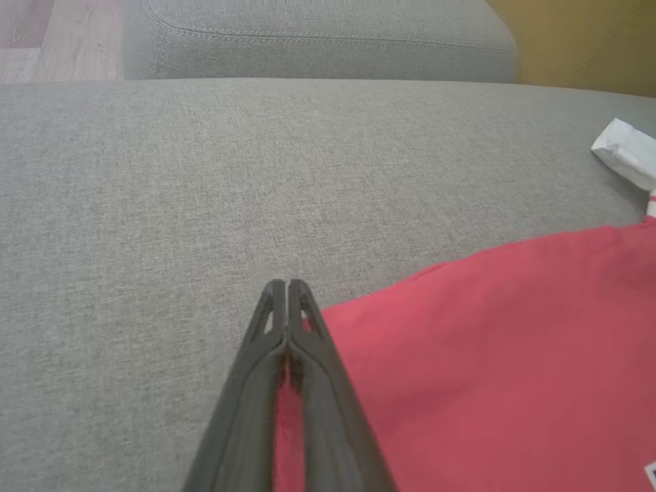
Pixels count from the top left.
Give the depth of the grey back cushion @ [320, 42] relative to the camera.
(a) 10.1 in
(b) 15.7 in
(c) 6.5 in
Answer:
(b)
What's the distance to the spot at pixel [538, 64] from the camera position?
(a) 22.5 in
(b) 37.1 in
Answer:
(a)
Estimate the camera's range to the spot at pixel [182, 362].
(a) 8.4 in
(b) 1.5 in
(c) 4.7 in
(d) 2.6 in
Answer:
(c)
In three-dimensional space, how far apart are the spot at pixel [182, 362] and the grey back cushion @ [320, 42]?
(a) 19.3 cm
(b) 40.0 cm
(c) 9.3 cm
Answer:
(b)
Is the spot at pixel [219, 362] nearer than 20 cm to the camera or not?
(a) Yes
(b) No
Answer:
(a)
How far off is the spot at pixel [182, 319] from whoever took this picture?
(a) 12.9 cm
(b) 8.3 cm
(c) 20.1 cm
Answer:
(a)
